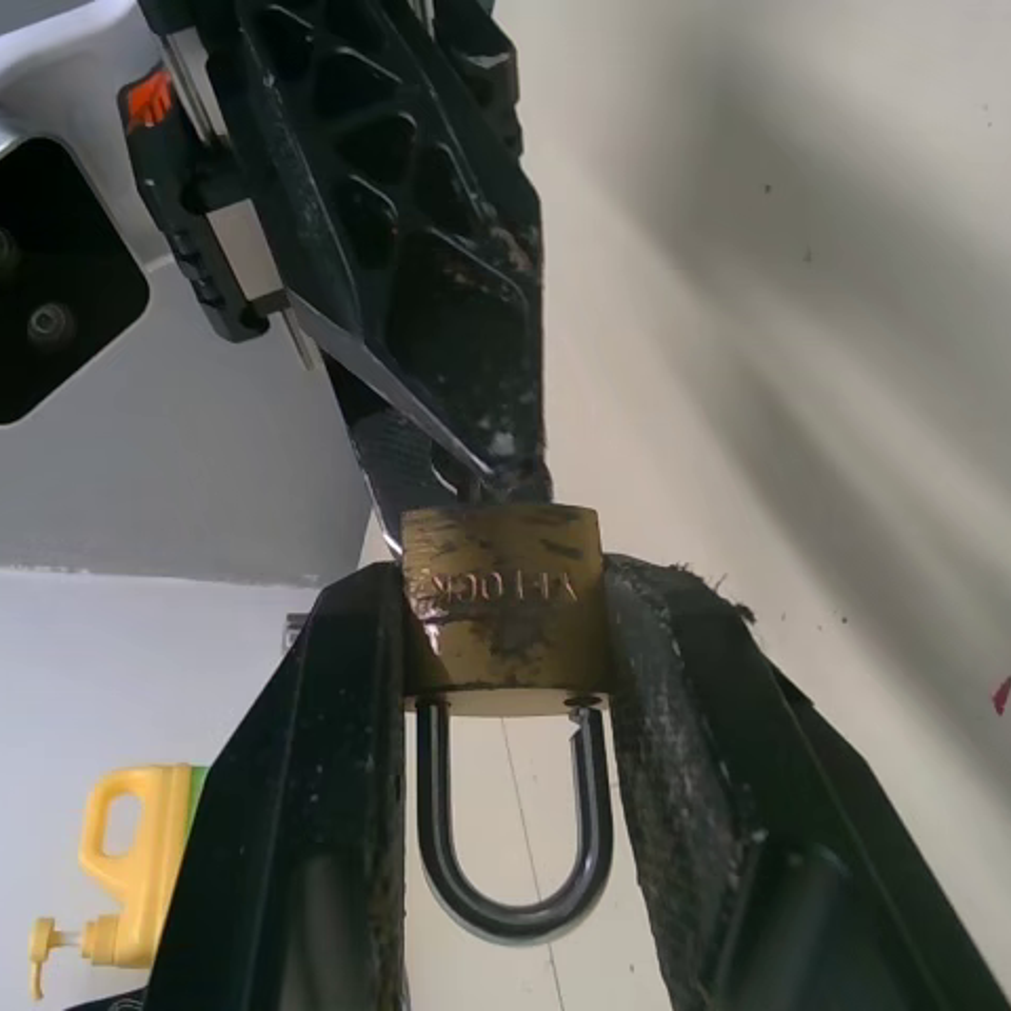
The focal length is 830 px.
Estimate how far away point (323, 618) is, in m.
0.08
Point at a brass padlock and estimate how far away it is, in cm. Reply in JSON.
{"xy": [504, 580], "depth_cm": 9.0}
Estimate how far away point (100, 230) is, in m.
0.14
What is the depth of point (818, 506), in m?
0.19
